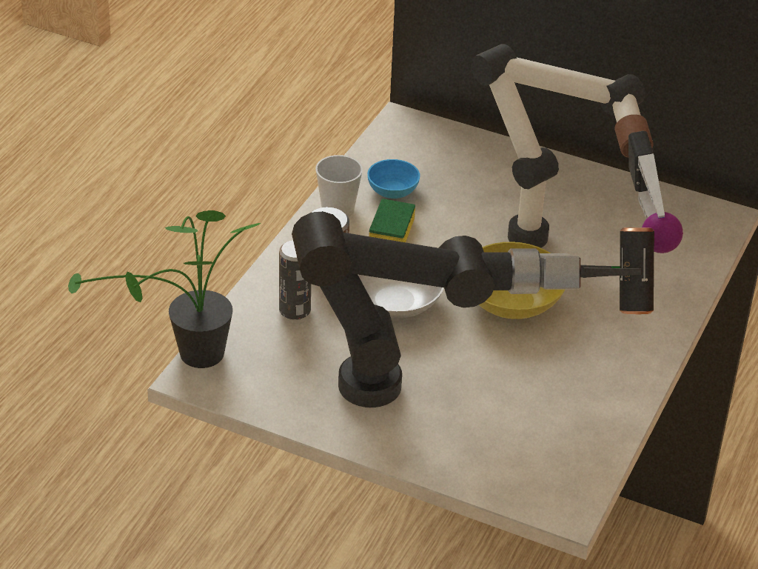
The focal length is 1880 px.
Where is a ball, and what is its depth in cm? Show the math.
Location: (665, 232)
Endpoints: (655, 213), (673, 249)
Apparent span = sqrt((673 - 655)^2 + (249 - 213)^2) = 40 px
Physical span: about 6.5 cm
Depth = focal length * physical span / apparent span = 1880 * 6.5 / 40 = 305.5 cm
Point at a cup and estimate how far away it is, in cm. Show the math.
Location: (339, 182)
Endpoints: (317, 180), (358, 188)
Apparent span = sqrt((358 - 317)^2 + (188 - 180)^2) = 42 px
Physical span: about 7.3 cm
Depth = focal length * physical span / apparent span = 1880 * 7.3 / 42 = 326.8 cm
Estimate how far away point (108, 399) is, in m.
4.198
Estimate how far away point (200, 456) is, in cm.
407.1
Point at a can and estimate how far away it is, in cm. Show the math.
Location: (636, 258)
Endpoints: (636, 227), (636, 313)
Apparent span = 313 - 227 = 86 px
Physical span: about 13.4 cm
Depth = focal length * physical span / apparent span = 1880 * 13.4 / 86 = 292.9 cm
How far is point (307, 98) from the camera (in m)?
5.144
